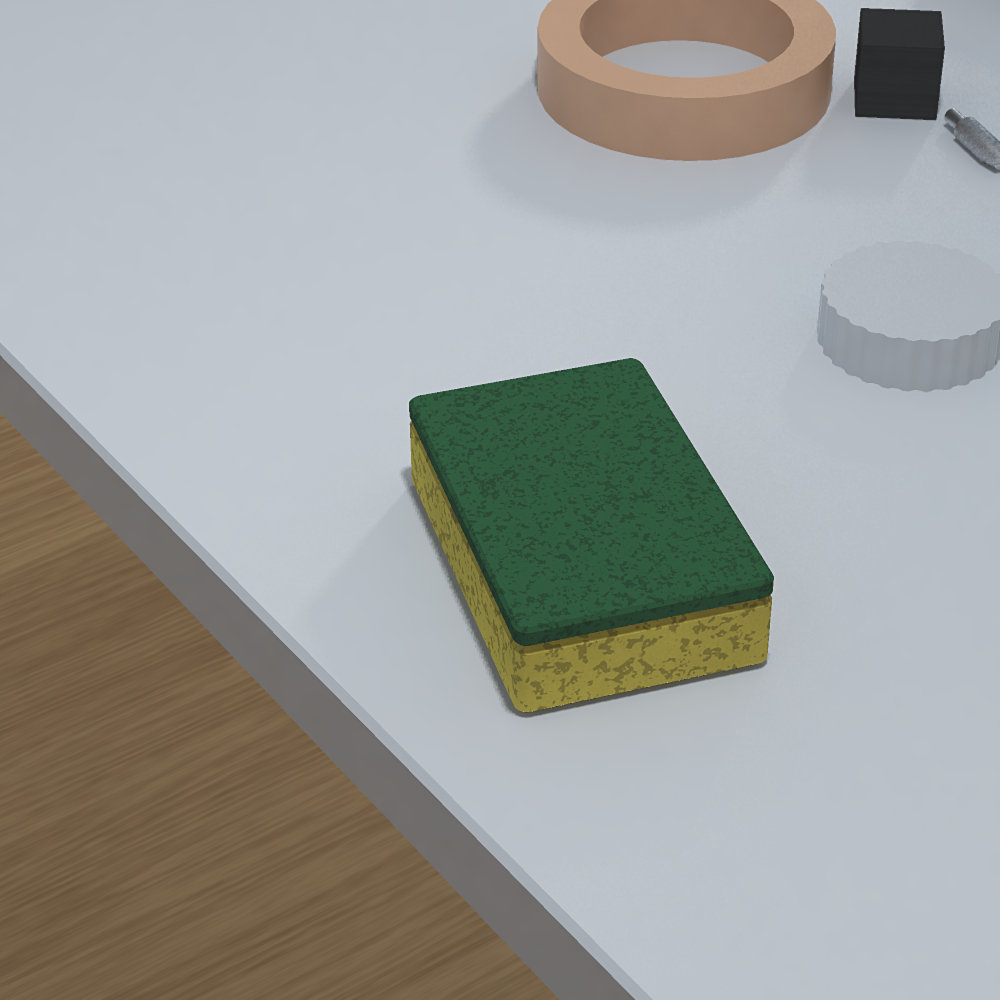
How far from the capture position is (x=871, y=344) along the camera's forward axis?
2.276ft

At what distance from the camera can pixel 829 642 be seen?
609 millimetres

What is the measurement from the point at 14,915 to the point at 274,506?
958mm

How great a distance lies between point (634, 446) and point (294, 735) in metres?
1.075

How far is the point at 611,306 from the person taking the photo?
0.736 meters

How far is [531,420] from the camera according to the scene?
0.639m

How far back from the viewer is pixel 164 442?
0.681 meters

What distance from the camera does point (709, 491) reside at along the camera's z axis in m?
0.613

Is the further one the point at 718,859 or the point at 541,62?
the point at 541,62

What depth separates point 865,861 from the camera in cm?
54.8

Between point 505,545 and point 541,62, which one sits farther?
point 541,62

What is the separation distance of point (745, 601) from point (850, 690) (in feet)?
0.121

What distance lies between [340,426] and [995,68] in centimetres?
31.7

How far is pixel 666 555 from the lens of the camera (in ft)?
1.944

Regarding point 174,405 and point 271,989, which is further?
point 271,989

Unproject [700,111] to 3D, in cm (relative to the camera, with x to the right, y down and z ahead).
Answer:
(6.8, -13.1, 79.7)

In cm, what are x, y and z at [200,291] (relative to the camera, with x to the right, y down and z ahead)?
(-9.5, -6.6, 74.5)
